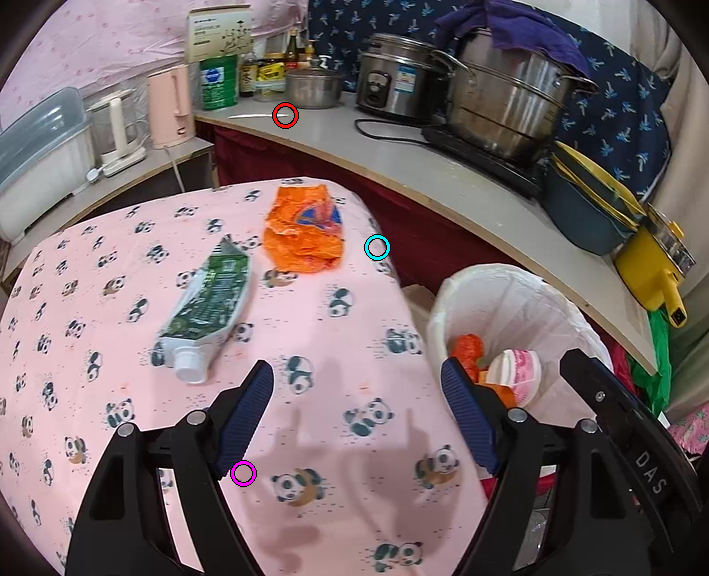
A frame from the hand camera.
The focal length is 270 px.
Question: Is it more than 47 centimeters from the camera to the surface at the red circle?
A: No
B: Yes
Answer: B

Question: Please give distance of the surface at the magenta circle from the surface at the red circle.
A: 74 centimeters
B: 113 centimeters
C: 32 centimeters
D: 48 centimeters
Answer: A

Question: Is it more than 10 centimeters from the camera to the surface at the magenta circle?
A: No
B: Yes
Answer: B

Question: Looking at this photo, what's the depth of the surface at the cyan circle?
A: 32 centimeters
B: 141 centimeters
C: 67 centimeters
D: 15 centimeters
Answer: A

